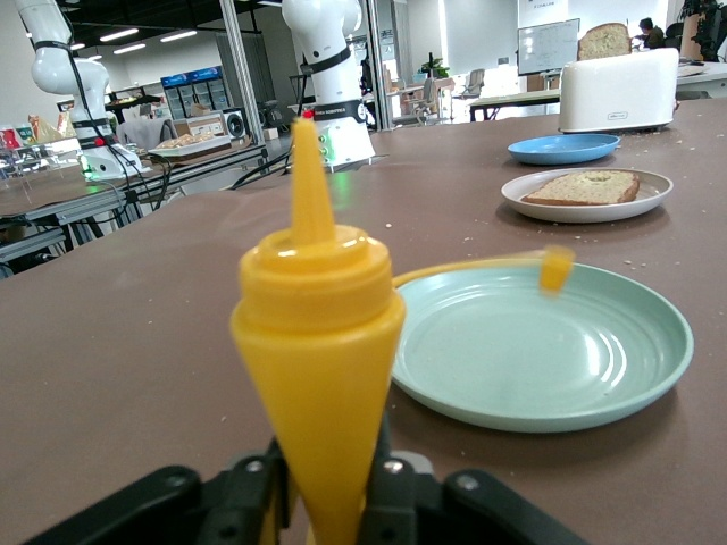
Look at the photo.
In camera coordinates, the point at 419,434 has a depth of 9.7 inches.
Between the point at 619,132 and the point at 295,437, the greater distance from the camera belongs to the point at 619,132.
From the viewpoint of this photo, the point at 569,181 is 23.9 inches away.
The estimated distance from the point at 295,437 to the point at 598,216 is 19.1 inches.
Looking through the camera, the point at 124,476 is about 9.8 inches away.
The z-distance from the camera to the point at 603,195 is 20.6 inches.
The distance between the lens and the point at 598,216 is 19.2 inches.
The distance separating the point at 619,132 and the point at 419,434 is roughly 40.2 inches.
